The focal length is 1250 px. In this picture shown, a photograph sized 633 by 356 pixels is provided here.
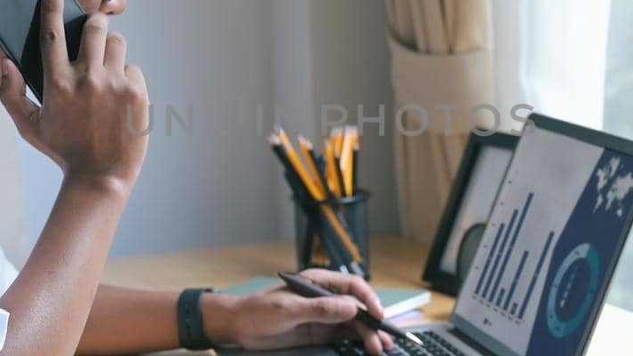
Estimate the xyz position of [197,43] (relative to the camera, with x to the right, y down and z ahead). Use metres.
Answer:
(-0.20, -0.22, 2.06)

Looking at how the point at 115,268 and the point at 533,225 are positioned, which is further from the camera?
the point at 115,268

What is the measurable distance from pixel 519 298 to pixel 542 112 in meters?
0.45

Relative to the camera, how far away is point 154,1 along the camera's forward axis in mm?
2022

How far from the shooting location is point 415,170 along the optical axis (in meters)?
1.95

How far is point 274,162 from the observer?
2147 mm

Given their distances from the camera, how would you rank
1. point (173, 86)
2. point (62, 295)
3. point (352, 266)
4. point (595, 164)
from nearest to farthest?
point (62, 295), point (595, 164), point (352, 266), point (173, 86)

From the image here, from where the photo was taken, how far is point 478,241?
1.56 metres

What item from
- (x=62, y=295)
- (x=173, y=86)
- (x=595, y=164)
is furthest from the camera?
(x=173, y=86)

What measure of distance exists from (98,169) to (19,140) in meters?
0.82

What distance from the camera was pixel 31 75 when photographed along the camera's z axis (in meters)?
1.16

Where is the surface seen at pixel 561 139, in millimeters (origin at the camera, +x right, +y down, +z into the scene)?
(262, -41, 1333)

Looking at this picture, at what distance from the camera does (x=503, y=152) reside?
161 cm

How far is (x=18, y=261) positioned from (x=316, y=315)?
0.64 m

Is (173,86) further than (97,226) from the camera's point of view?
Yes

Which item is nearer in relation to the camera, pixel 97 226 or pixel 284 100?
pixel 97 226

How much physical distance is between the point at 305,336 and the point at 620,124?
0.59 metres

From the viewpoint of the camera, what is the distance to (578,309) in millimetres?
1191

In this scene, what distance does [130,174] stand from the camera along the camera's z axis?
3.69ft

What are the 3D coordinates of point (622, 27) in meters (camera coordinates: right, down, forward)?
(0.41, -0.20, 1.67)

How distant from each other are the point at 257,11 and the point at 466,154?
57cm

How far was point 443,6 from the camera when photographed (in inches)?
71.4

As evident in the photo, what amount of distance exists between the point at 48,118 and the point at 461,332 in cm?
55
